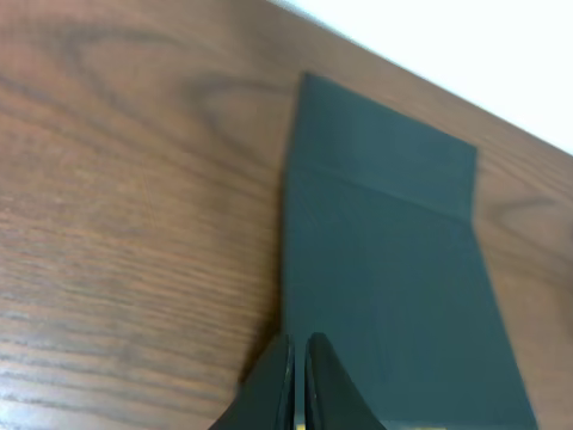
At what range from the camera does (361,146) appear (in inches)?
12.73

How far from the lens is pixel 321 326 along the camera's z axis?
0.833 feet

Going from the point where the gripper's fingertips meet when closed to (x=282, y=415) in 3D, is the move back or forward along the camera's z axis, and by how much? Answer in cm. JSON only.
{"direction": "back", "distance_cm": 3.0}

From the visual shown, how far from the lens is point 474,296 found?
0.321 metres

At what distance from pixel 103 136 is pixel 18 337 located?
0.417 ft

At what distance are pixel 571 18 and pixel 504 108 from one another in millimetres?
100

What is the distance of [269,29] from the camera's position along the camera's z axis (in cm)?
30.5

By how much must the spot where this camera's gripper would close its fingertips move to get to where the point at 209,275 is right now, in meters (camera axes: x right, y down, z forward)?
(-0.054, 0.007, 0.172)

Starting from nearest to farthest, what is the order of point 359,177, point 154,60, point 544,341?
1. point 154,60
2. point 359,177
3. point 544,341

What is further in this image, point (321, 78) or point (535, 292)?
point (535, 292)

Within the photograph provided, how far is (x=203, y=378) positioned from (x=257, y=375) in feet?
0.692

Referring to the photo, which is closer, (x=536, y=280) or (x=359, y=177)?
(x=359, y=177)

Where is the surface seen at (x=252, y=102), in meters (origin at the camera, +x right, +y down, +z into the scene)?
(-0.025, -0.085, 0.293)

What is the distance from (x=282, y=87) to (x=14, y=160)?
18.5 cm

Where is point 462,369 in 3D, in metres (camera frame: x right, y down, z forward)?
(0.127, 0.112, 0.274)

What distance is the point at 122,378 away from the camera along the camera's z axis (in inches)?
9.44

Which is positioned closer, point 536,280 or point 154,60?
point 154,60

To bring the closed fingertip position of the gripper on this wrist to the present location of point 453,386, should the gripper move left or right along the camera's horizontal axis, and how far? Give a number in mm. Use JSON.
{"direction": "right", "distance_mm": 113}

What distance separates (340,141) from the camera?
0.316 metres

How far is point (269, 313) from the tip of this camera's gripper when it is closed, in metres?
0.190

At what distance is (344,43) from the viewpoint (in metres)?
0.333

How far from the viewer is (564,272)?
42.1cm

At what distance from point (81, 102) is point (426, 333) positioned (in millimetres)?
283

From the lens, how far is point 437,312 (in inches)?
11.62

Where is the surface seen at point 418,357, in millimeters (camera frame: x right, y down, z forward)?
(92, 100, 267)

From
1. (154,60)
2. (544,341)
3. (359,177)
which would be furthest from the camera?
(544,341)

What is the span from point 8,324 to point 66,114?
0.127m
